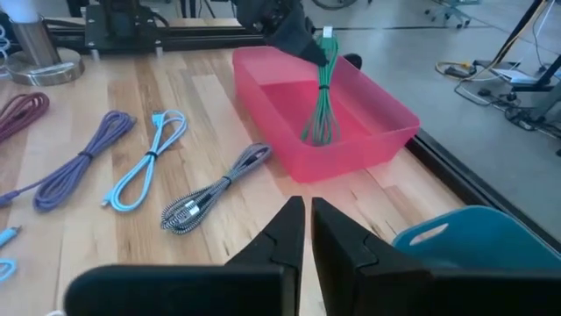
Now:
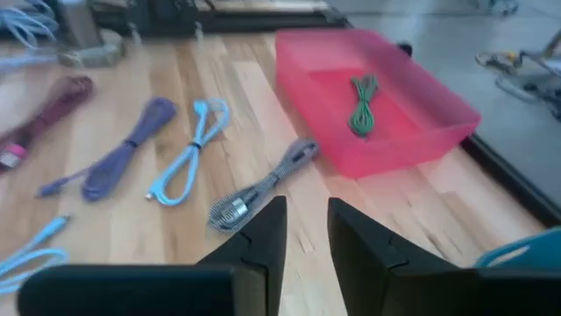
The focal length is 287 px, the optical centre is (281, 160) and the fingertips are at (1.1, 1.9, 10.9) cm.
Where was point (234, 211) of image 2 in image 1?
[186, 213]
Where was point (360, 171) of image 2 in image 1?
[310, 172]
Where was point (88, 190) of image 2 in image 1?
[41, 202]
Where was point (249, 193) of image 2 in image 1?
[202, 195]
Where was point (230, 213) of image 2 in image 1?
[182, 215]
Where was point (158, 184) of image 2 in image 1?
[113, 192]
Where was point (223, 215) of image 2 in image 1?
[175, 217]
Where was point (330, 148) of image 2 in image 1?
[281, 152]
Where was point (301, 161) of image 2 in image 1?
[254, 164]
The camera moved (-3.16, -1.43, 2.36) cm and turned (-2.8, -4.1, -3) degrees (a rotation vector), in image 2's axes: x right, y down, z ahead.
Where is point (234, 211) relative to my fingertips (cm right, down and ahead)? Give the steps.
Match in image 1: (186, 213)
Lens distortion: small
Without the rotation = (186, 213) rotated by (2.8, 4.1, 3) degrees = (207, 193)
Shift in x = 207 - 234 = -27 px
Pixels from centre = 207 - 281 = -74 px
Depth = (focal length · move right - pixels from centre · move ahead) / shift = (287 · (-3.16) - (-74) · 2.36) / (-27) = (-906.92 - (-174.64)) / (-27) = -732.28 / (-27) = 27.1 cm
Right of the camera = (x - centre x) · depth / focal length = (234 - 281) · 27.1 / 287 = -4.4 cm
Down from the camera = (y - centre y) · depth / focal length = (211 - 160) · 27.1 / 287 = 4.8 cm
Offset = (right, down, depth) - fingertips = (-4.4, 4.8, 27.1) - (1.1, 1.9, 10.9) = (-5.5, 2.9, 16.2) cm
Between the fingers? no
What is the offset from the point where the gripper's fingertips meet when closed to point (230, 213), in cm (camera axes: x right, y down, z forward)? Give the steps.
Match in image 1: (182, 215)
Lens distortion: small
Without the rotation = (182, 215) rotated by (2.8, 4.1, 3) degrees = (203, 195)
Shift in x = 203 - 230 = -27 px
Pixels from centre = 203 - 281 = -78 px
Depth = (focal length · move right - pixels from centre · move ahead) / shift = (287 · (-3.16) - (-78) · 2.36) / (-27) = (-906.92 - (-184.08)) / (-27) = -722.84 / (-27) = 26.8 cm
Right of the camera = (x - centre x) · depth / focal length = (230 - 281) · 26.8 / 287 = -4.8 cm
Down from the camera = (y - centre y) · depth / focal length = (213 - 160) · 26.8 / 287 = 4.9 cm
Offset = (right, down, depth) - fingertips = (-4.8, 4.9, 26.8) - (1.1, 1.9, 10.9) = (-5.9, 3.0, 15.9) cm
Between the fingers? no
